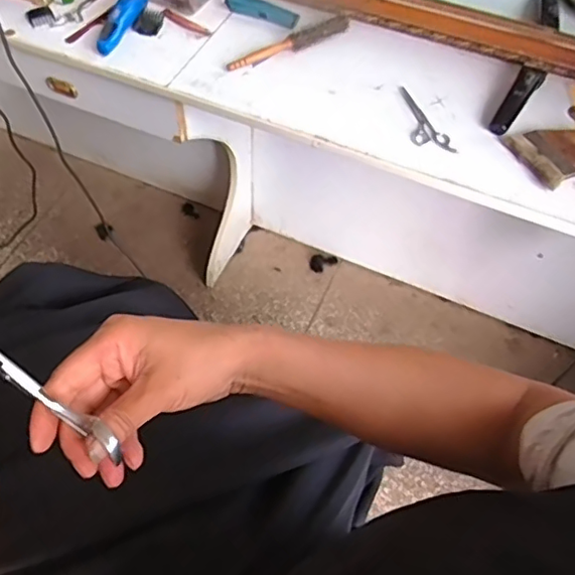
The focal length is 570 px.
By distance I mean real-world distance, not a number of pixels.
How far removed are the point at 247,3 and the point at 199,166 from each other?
2.044ft

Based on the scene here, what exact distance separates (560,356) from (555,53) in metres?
0.85

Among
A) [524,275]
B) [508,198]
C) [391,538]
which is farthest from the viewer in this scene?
[524,275]

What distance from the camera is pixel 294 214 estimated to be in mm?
1660

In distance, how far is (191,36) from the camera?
107.1cm

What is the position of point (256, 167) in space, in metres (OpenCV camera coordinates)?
(-0.087, -0.326, 1.552)

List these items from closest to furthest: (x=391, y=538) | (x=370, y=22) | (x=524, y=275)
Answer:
(x=391, y=538) < (x=370, y=22) < (x=524, y=275)

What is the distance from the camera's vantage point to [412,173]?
0.92m

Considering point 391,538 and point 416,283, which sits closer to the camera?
point 391,538

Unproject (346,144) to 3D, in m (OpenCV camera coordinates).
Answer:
(0.095, -0.232, 0.933)

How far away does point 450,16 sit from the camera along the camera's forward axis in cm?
105.7

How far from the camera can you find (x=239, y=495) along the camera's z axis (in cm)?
57.8

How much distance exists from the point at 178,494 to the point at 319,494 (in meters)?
0.16

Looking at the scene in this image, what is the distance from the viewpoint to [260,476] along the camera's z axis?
1.937 feet

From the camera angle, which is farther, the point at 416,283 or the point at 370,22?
the point at 416,283

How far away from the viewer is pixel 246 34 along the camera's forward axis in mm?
1077

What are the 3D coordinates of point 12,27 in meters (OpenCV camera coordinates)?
(-0.519, -0.489, 1.048)

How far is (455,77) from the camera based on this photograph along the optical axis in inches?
40.33

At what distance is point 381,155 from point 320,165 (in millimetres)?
526

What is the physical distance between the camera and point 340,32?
1.06 meters

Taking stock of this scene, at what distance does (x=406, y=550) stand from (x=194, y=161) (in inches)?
58.28

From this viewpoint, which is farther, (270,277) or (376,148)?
(270,277)

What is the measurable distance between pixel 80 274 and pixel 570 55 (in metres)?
0.93
